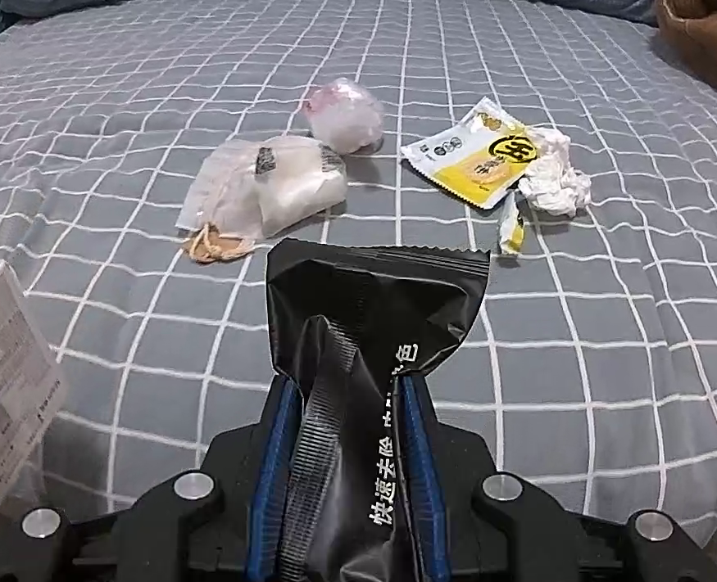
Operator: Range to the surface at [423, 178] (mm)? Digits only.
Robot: 381
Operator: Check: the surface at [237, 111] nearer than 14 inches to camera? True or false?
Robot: False
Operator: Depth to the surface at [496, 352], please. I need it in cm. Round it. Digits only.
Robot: 26
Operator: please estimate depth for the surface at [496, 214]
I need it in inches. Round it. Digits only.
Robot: 14
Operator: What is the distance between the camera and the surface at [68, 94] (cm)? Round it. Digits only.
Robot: 52
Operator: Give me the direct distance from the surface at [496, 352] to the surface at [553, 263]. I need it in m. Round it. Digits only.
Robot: 0.09
